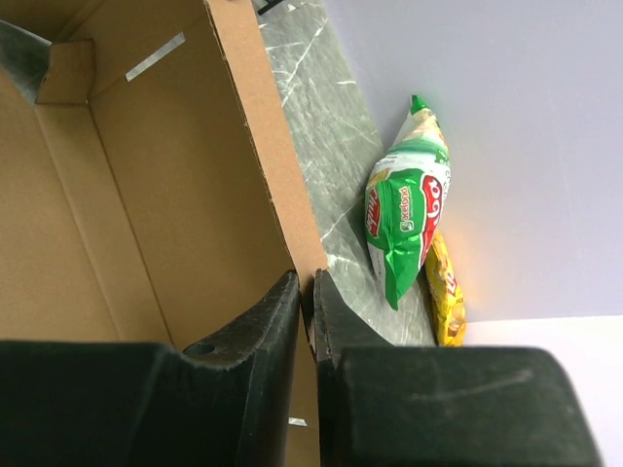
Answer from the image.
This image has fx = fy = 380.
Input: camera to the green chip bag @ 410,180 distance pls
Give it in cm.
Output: From the viewpoint of this photo, the green chip bag @ 410,180 is 41.1cm away.
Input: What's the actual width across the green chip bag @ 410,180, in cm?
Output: Measured across, the green chip bag @ 410,180 comes to 9.4cm.
